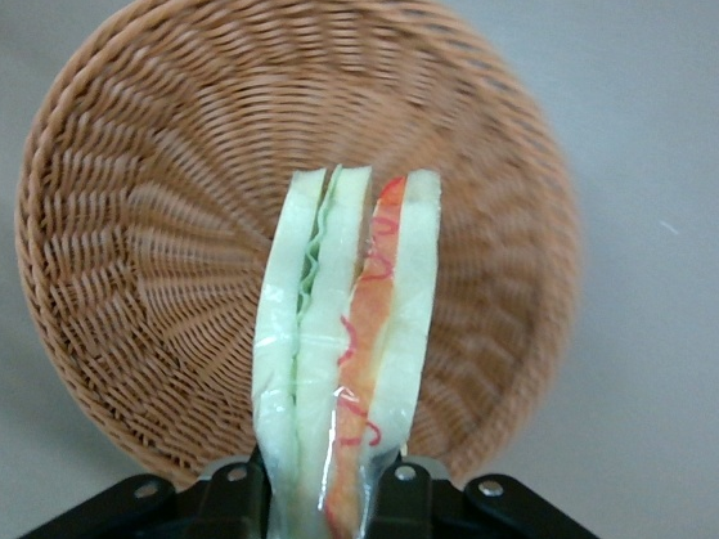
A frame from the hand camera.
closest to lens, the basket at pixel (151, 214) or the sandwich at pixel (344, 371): The sandwich
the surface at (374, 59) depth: 25.2 centimeters
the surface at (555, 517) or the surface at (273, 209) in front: The surface at (555, 517)
